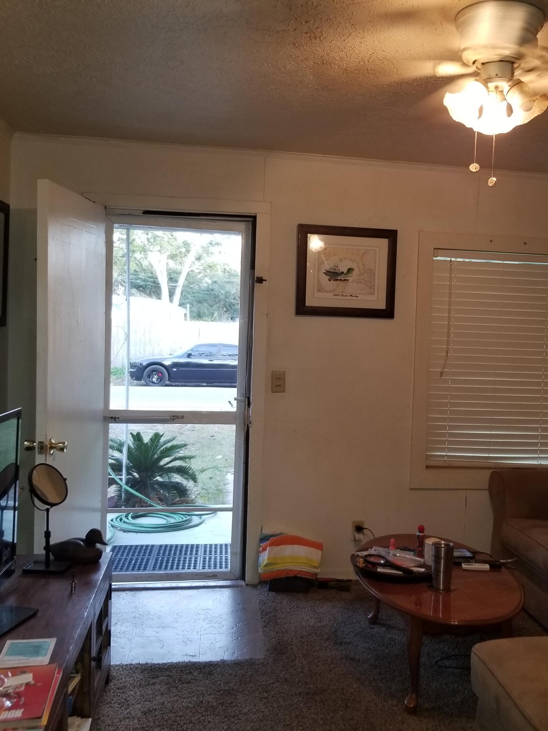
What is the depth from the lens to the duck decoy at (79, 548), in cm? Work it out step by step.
Opposite edges: (55, 560), (105, 541)
Physical size across the view ≈ 20.1 cm
Size in pixels = sqrt((105 - 55)^2 + (560 - 541)^2) = 53 px
Focal length ≈ 730 px
Depth = focal length * physical size / size in pixels = 730 * 20.1 / 53 = 276.8 cm
